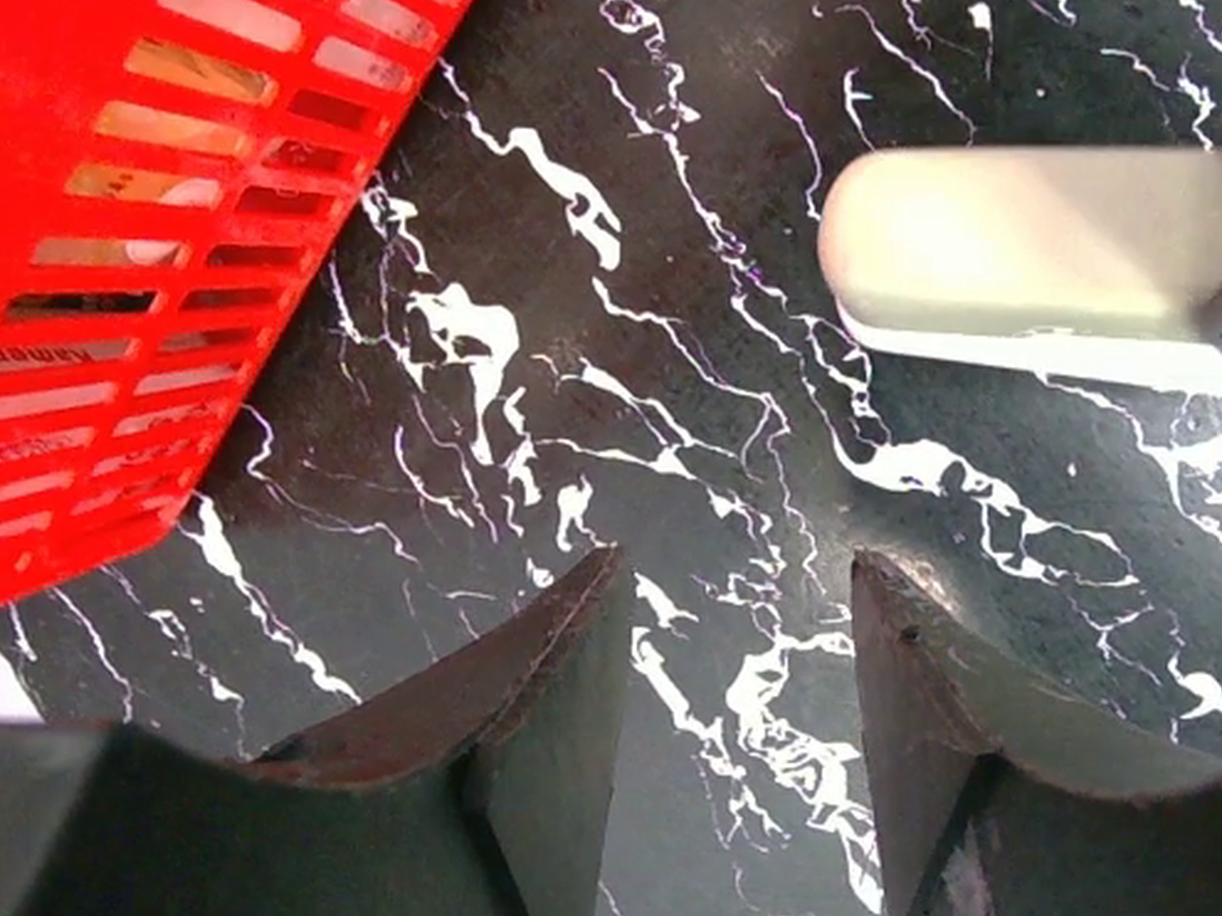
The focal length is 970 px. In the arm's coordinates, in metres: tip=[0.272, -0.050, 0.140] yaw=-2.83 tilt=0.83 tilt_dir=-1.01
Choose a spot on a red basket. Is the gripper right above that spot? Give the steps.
Red basket: at (206, 28)
Where the gripper would land: (859, 485)
Error right in the picture: about -0.128 m
Error up in the picture: about 0.103 m
Picture right, in the arm's axes = (cos(yaw), sin(yaw)) = (cos(-2.83), sin(-2.83)) = (-0.952, -0.307)
Picture up, in the arm's axes = (-sin(yaw), cos(yaw)) = (0.307, -0.952)
Move = error right * picture right + error up * picture up = -0.128 * (-0.952, -0.307) + 0.103 * (0.307, -0.952) = (0.153, -0.059) m
Goal = tip + move = (0.272, -0.050) + (0.153, -0.059) = (0.425, -0.109) m
Distance to move = sqrt(0.153^2 + (-0.059)^2) = 0.164 m
Lined up (within 0.02 m)? 0.164 >= 0.02, so no
